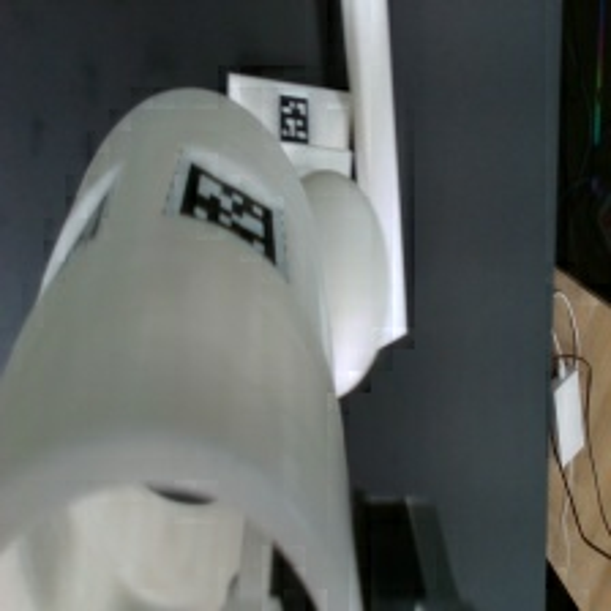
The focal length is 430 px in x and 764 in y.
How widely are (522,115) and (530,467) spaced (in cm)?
18.8

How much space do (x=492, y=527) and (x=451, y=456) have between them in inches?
2.70

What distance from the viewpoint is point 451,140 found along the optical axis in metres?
0.33

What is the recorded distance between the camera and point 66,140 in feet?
0.91

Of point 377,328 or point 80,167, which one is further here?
point 80,167

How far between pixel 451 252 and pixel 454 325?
0.121 feet

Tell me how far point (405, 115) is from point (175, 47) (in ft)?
0.54

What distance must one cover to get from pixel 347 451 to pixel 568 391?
3.361ft

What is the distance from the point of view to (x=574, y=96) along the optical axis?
959mm

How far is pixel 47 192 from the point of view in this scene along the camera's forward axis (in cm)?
28.1

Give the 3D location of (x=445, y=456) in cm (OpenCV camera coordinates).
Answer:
(12.2, 7.9, 38.6)

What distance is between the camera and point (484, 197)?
1.136 feet

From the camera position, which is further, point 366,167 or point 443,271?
point 443,271

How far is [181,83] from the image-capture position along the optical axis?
285 mm

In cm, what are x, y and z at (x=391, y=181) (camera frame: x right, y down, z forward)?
(5.6, -4.6, 29.3)

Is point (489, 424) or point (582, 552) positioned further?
point (582, 552)

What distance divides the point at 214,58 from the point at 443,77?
0.17m

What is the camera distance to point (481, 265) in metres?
0.36

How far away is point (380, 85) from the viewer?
27.9 cm

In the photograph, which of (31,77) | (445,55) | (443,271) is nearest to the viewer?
(31,77)

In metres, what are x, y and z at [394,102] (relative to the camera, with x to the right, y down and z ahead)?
(0.062, -0.082, 0.317)

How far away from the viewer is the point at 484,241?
13.92 inches

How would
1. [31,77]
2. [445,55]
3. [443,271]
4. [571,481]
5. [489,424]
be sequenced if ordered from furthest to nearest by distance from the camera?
[571,481] → [489,424] → [443,271] → [445,55] → [31,77]
